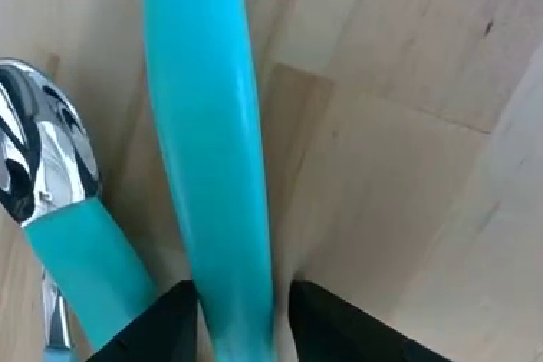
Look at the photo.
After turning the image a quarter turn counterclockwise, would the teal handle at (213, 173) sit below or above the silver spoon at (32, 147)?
Above.
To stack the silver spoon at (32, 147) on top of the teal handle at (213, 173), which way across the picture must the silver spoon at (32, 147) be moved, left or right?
Right.
